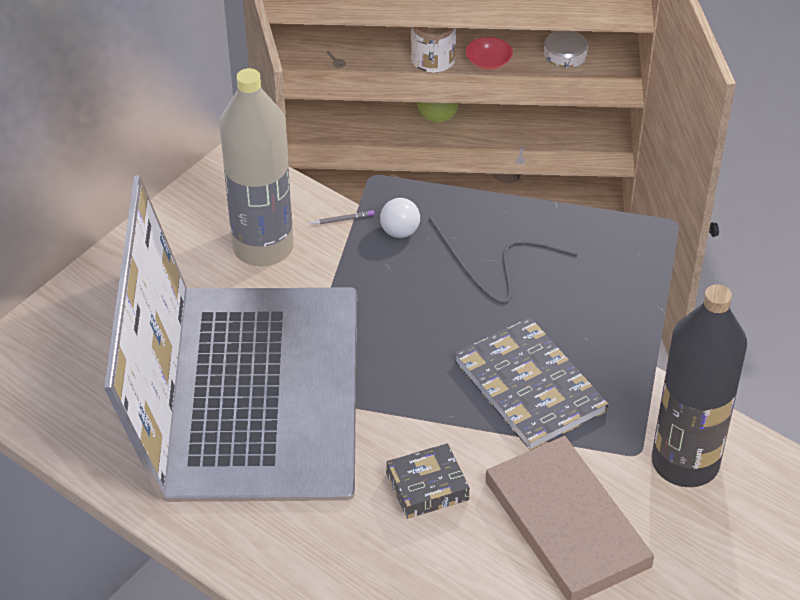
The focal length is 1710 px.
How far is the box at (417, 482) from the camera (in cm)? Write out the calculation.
True size ≈ 8.7 cm
Edge pixels: (394, 490), (460, 470)
Size in the image = √((460 - 394)² + (490 - 470)²) = 69 px
Distance = focal length · true size / size in the image = 1710 · 8.7 / 69 = 215.6 cm
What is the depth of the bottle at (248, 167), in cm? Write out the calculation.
True size ≈ 8.6 cm
Edge pixels: (224, 169), (288, 165)
Size in the image = √((288 - 224)² + (169 - 165)²) = 64 px
Distance = focal length · true size / size in the image = 1710 · 8.6 / 64 = 229.8 cm
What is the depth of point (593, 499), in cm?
210.9
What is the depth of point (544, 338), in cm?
230.1
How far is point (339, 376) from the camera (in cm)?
226.4
